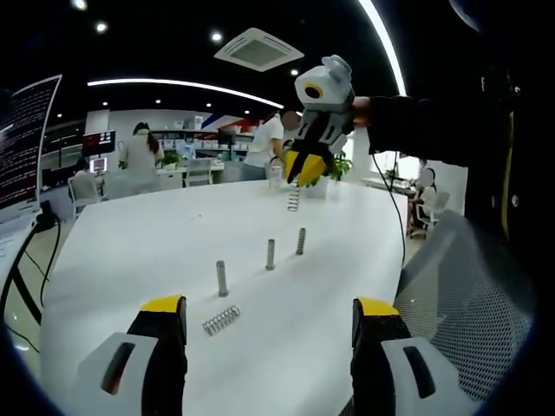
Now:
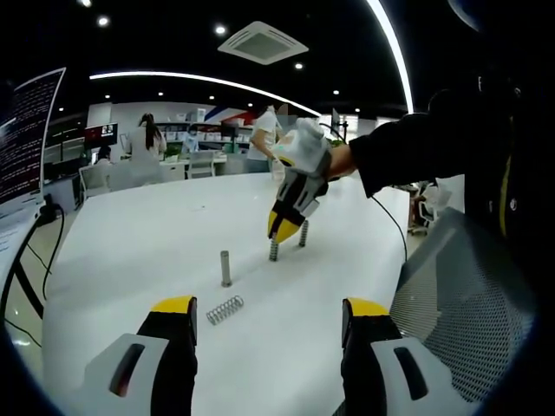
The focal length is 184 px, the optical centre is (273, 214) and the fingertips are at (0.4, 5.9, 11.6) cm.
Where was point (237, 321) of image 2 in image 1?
[234, 330]
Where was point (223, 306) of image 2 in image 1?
[219, 316]
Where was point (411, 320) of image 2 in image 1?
[412, 323]
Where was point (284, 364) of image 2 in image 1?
[282, 372]
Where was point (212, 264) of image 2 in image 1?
[208, 274]
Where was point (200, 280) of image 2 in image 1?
[196, 289]
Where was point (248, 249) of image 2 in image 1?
[245, 258]
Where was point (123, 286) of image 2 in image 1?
[119, 294]
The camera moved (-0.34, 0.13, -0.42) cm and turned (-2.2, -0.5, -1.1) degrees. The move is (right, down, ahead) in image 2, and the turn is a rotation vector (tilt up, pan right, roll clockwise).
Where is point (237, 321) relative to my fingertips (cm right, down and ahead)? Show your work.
Same point in image 1: (234, 330)
Lens distortion: too large to triangulate
Depth by eye ≈ 19.6 cm
Right of the camera ≈ -4.5 cm
Down from the camera ≈ 13.2 cm
Offset = (right, down, depth) − fingertips = (-4.5, 13.2, 19.6) − (0.4, 5.9, 11.6) = (-4.9, 7.3, 8.0) cm
Between the fingers? no
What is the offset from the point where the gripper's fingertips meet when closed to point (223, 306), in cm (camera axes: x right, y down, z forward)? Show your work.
Same point in image 1: (219, 316)
Lens distortion: too large to triangulate
Depth by eye ≈ 21.0 cm
Right of the camera ≈ -6.5 cm
Down from the camera ≈ 11.8 cm
Offset = (right, down, depth) − fingertips = (-6.5, 11.8, 21.0) − (0.4, 5.9, 11.6) = (-6.9, 5.9, 9.4) cm
Between the fingers? no
